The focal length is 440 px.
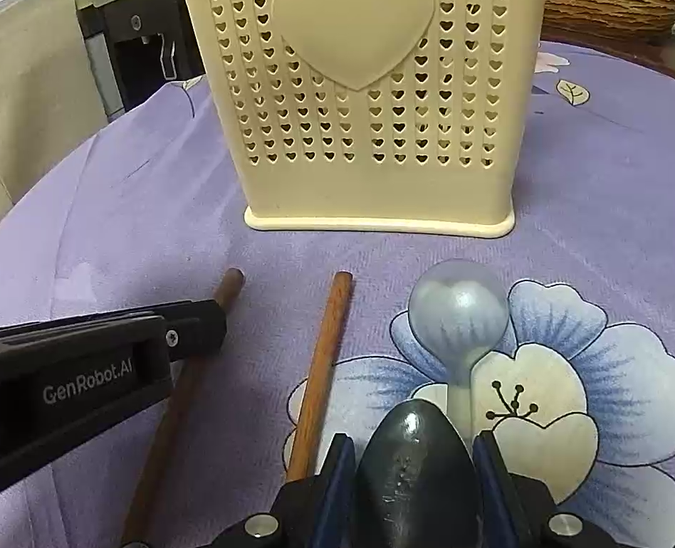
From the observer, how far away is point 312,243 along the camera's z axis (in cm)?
20.4

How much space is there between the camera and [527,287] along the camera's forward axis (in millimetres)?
164

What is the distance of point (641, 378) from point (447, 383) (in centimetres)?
7.2

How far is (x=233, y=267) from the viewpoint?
0.200 meters

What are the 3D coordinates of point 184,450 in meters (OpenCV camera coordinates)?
(-0.055, 0.058, 0.136)

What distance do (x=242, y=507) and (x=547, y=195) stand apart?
0.202 metres

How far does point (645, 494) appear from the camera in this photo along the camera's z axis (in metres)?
0.094

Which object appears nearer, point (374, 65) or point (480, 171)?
point (374, 65)

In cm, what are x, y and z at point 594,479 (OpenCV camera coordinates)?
(7.5, 6.0, 10.3)

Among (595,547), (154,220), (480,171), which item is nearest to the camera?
(595,547)

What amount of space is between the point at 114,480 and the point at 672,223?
0.919 ft

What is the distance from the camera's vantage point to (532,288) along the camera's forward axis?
16.3 cm

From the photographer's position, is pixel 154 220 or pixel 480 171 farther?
pixel 154 220

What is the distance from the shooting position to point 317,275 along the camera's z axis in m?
0.187

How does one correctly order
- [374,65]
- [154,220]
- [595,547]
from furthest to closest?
[154,220] > [374,65] > [595,547]

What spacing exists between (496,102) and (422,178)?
47mm

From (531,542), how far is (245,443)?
0.321 feet

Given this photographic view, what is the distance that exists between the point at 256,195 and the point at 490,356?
133 mm

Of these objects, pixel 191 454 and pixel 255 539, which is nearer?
pixel 255 539

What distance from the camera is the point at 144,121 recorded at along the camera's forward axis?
15.21 inches

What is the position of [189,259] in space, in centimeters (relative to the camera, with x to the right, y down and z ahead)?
(-7.4, -0.9, 21.1)

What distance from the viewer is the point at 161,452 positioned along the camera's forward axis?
13.5 centimetres

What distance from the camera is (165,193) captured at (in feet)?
0.877
